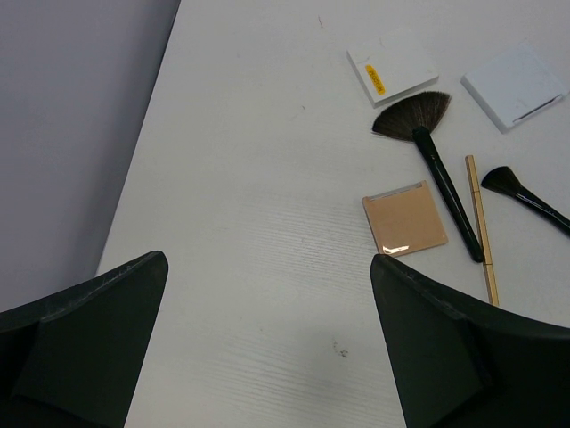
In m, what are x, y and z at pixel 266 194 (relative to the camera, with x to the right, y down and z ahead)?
(-0.016, -0.028, 0.382)

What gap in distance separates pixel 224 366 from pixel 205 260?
11.0 centimetres

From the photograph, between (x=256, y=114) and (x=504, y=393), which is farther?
(x=256, y=114)

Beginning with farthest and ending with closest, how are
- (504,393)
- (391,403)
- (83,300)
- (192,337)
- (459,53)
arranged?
1. (459,53)
2. (192,337)
3. (391,403)
4. (83,300)
5. (504,393)

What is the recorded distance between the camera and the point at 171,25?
466 mm

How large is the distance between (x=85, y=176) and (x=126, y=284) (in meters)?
0.341

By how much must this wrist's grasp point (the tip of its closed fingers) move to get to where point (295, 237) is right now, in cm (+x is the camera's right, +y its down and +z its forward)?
(2.0, 0.1, 21.8)

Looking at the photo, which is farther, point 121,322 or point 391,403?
point 391,403

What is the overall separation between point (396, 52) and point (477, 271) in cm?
24.9

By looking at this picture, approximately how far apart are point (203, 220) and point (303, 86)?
0.632 ft

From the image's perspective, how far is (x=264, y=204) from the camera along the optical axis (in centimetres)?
38.0

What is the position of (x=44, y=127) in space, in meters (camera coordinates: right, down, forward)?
(-0.229, -0.090, 0.333)

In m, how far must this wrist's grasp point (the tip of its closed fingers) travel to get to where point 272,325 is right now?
0.221

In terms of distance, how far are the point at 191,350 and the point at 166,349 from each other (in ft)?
0.088

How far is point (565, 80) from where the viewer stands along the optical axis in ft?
1.186

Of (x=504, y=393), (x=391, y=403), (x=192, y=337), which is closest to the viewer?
(x=504, y=393)

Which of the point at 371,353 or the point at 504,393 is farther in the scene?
the point at 371,353

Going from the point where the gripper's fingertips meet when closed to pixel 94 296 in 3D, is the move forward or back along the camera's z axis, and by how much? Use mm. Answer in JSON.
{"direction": "back", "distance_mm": 55}

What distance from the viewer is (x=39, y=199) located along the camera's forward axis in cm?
34.3

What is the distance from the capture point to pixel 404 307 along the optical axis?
10.9cm

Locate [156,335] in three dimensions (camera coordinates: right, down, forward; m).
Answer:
(-0.132, 0.122, 0.367)

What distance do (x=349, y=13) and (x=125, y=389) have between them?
451 millimetres

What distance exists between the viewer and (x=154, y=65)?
1.508 feet

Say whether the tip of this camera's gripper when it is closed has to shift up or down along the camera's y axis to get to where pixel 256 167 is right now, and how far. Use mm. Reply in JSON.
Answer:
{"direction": "up", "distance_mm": 76}

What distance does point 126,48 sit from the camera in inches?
16.53

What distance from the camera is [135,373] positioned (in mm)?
120

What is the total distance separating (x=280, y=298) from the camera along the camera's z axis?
1.169 feet
